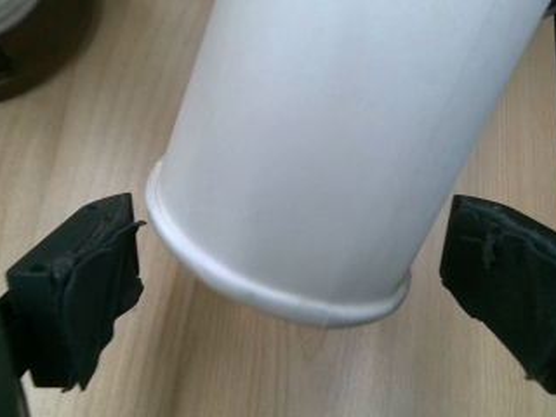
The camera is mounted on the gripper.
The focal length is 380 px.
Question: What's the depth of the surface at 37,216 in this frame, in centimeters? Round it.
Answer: Around 14cm

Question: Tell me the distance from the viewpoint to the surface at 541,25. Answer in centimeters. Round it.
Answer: Around 24cm

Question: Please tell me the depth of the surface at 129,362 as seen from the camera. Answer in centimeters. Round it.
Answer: Around 14cm

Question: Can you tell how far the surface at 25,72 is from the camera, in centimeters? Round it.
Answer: Around 15cm

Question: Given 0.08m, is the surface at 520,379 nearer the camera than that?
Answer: No

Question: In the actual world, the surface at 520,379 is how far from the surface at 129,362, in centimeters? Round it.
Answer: Around 17cm

